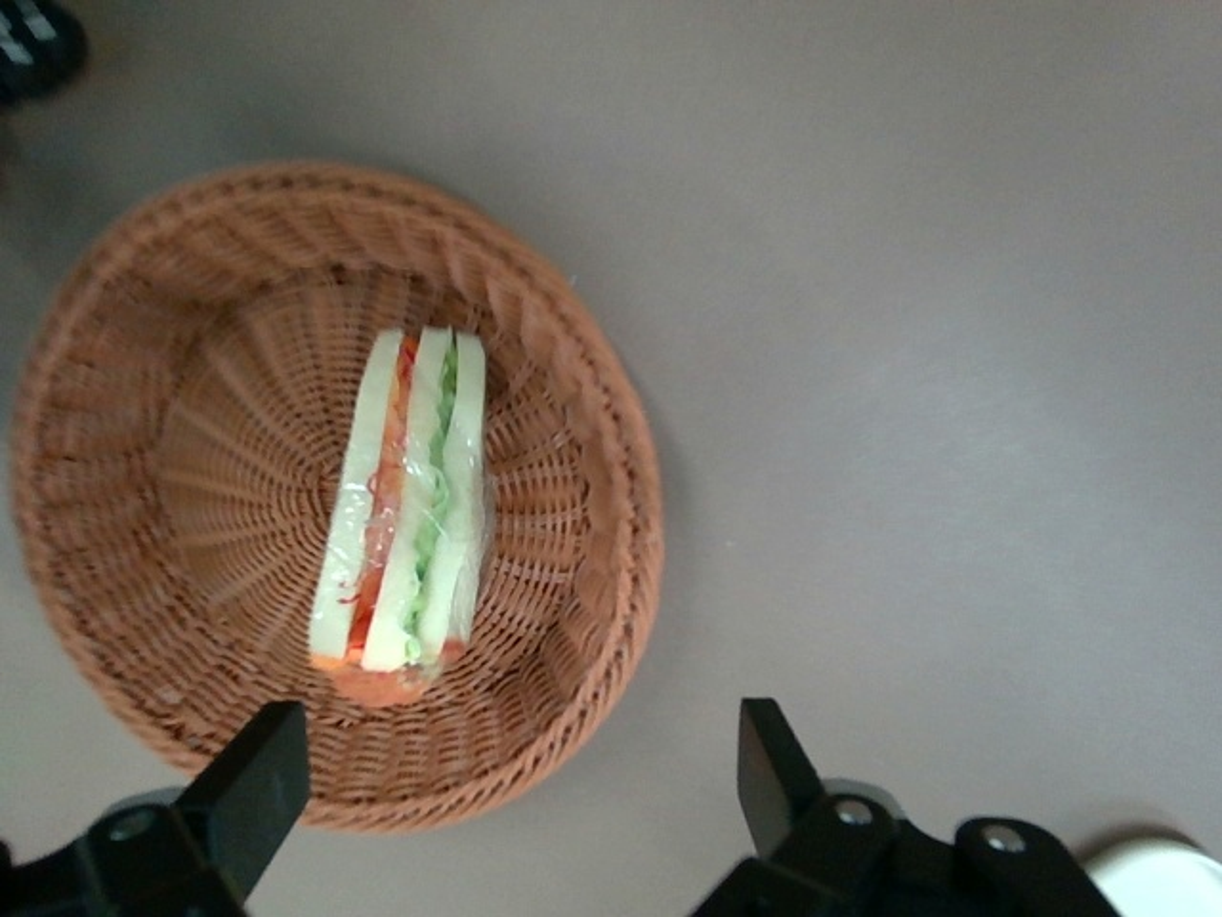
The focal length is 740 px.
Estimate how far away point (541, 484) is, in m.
0.338
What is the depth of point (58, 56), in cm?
32.9
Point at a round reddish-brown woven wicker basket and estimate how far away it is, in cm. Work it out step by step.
Pixel: (134, 363)
Edges: (27, 367), (652, 619)
Span in pixels = √((652 − 27)² + (619 − 367)²) = 674 px
True span ≈ 28.5 cm
Depth = focal length × true span / span in pixels = 740 × 28.5 / 674 = 31.3 cm
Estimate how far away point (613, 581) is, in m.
0.304
